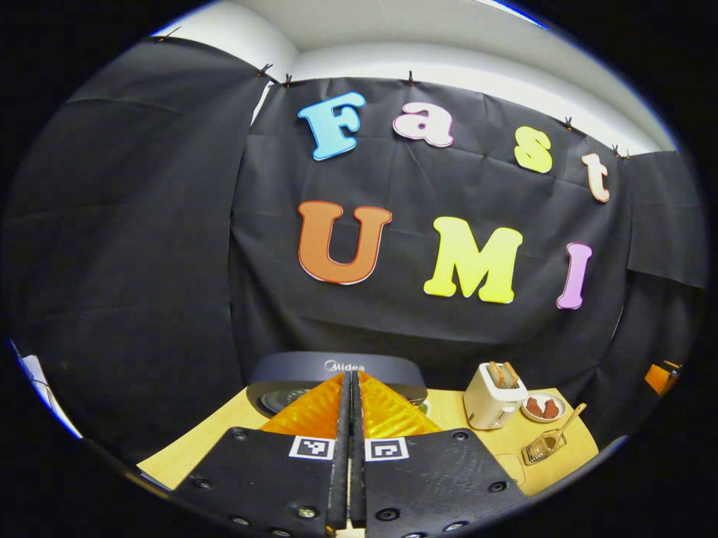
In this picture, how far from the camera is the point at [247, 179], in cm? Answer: 73.4 cm
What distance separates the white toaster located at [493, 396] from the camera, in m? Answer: 0.400 m
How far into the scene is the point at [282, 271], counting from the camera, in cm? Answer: 76.5 cm
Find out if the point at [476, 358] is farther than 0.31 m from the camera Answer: yes
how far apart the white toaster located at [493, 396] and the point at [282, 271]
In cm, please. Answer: 73.9 cm
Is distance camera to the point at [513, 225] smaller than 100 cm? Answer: yes
